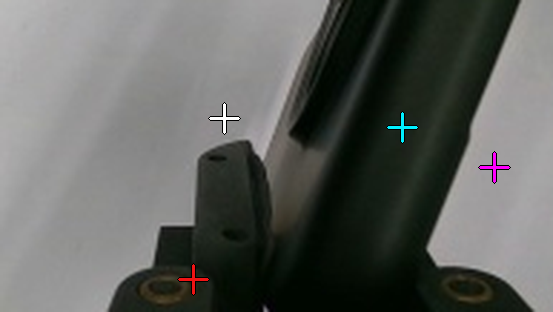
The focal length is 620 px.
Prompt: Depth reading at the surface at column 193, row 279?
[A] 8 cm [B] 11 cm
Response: A

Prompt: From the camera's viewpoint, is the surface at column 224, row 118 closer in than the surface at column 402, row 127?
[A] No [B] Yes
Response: A

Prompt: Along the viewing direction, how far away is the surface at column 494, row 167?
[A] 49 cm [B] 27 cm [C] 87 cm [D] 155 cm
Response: B

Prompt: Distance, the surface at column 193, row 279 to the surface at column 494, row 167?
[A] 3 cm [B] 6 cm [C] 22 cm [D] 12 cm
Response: C

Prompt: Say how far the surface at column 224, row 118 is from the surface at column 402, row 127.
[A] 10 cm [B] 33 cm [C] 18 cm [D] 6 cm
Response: C

